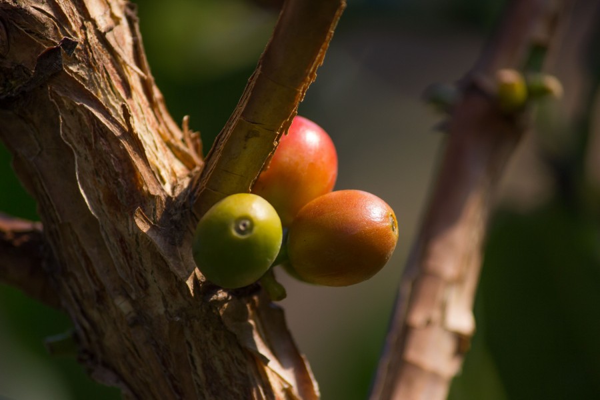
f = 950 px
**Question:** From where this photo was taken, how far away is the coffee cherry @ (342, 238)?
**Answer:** From the lens, the coffee cherry @ (342, 238) is about 12.7 centimeters away.

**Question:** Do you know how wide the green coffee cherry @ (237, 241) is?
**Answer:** The green coffee cherry @ (237, 241) has a width of 1.2 centimeters.

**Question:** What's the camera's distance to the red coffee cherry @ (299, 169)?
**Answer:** The distance between the lens and the red coffee cherry @ (299, 169) is 13.5 centimeters.

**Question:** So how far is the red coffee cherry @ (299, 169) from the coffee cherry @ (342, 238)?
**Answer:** As the crow flies, the red coffee cherry @ (299, 169) to the coffee cherry @ (342, 238) is 1.4 centimeters.

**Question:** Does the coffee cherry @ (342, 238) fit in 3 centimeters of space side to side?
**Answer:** yes

